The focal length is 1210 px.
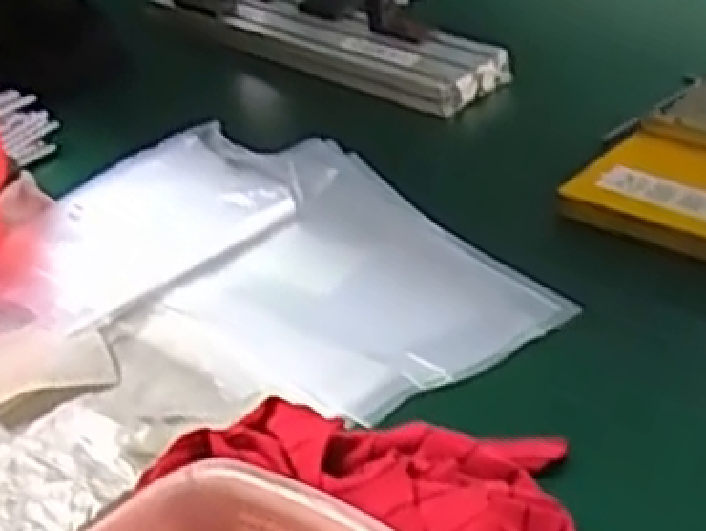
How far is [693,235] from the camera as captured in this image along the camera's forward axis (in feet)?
2.779

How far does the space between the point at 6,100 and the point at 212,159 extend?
0.276 metres

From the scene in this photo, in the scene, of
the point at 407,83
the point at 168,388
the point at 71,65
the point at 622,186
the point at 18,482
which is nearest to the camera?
the point at 18,482

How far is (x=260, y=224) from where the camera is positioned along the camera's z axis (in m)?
0.949

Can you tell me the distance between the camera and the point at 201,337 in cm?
86.2

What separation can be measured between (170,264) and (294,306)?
103 millimetres

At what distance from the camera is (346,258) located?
0.916 metres

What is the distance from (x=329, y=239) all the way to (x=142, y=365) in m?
0.183

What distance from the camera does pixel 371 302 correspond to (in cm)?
88.2

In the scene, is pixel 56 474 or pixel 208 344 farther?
pixel 208 344

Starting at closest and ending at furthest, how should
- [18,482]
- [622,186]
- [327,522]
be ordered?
1. [327,522]
2. [18,482]
3. [622,186]

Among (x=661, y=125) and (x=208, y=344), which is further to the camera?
(x=661, y=125)

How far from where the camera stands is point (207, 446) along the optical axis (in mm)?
662

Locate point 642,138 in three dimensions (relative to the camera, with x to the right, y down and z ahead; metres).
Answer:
(0.232, -0.102, 0.958)

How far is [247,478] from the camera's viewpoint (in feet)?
1.950

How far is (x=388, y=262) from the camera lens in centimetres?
91.1

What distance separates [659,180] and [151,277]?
0.385 metres

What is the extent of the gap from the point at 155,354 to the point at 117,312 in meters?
0.053

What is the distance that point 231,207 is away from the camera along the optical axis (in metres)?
0.961

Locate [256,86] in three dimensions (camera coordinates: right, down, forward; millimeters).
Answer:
(-109, -203, 1390)

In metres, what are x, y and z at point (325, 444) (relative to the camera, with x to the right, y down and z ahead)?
(-0.015, 0.100, 0.676)

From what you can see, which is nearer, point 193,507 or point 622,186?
point 193,507

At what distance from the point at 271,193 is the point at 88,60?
36.9 cm
